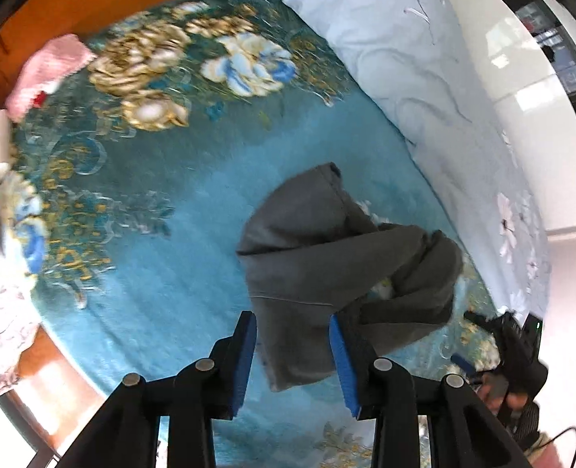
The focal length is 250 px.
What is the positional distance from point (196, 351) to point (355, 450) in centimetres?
35.7

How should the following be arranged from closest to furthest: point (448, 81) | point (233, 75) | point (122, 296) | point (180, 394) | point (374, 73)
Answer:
point (180, 394), point (122, 296), point (233, 75), point (374, 73), point (448, 81)

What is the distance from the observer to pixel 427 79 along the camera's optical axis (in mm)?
497

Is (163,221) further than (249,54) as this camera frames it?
No

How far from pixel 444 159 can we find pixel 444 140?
0.06m

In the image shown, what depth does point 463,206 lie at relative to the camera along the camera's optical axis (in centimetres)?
51.7

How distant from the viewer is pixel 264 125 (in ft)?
1.19

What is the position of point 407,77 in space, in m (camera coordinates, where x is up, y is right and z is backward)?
(0.392, 0.289, -0.466)

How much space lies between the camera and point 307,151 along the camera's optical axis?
380 millimetres

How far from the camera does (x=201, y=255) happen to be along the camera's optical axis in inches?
11.83

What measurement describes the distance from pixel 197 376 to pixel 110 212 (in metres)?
0.29

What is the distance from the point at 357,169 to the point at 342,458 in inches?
21.14

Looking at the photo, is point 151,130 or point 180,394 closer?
point 180,394

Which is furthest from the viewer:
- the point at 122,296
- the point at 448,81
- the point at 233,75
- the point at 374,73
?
the point at 448,81

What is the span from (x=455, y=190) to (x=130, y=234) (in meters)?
0.68

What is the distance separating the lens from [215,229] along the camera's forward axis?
0.31 m

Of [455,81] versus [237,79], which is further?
[455,81]

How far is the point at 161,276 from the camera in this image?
0.28 meters

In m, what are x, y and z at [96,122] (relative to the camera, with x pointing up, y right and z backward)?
(0.179, -0.294, -0.267)

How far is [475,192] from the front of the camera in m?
0.54

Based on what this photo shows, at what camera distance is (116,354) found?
23.2 cm

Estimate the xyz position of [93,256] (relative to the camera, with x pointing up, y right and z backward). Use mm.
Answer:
(-23, -250, -245)

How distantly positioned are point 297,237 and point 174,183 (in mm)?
180
